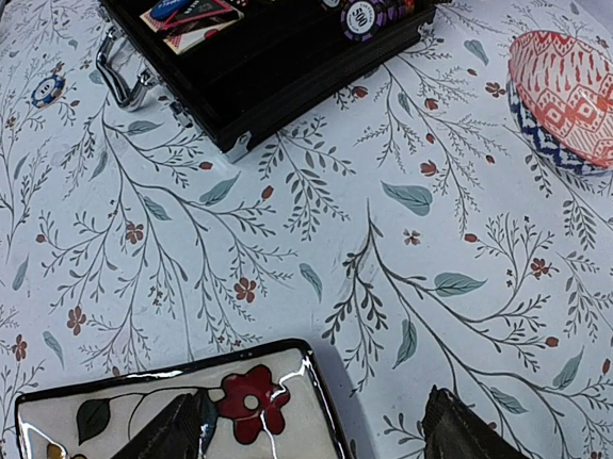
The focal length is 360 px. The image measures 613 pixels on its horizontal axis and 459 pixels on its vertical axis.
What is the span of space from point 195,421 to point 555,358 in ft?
0.667

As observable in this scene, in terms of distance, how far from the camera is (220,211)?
22.6 centimetres

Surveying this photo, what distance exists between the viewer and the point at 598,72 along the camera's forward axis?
0.194 metres

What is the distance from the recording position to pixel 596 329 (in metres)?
0.177

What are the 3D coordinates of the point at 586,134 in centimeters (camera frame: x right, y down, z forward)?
(21.1, -7.1, 21.1)

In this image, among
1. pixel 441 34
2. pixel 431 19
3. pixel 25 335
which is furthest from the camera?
pixel 441 34

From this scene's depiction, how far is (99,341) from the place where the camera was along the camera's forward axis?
0.660ft

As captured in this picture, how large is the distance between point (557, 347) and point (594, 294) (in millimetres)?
48

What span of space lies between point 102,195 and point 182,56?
4.77 inches

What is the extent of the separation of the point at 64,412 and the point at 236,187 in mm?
184

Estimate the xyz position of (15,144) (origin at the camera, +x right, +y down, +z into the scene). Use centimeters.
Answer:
(-28.6, -8.3, 27.0)

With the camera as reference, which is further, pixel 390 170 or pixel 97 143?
pixel 97 143

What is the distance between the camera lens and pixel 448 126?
0.235 metres

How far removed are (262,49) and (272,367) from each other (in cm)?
21.7

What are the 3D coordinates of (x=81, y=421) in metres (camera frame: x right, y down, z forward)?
(-0.136, 0.116, 0.170)

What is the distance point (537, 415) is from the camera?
16.5 cm

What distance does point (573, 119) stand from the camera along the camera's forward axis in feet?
0.716

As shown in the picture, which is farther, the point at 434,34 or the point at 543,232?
the point at 434,34

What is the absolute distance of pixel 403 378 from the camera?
0.183 metres

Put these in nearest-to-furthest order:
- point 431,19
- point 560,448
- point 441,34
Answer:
1. point 560,448
2. point 431,19
3. point 441,34

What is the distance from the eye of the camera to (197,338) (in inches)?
7.83

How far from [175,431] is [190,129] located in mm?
221

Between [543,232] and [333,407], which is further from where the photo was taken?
[543,232]
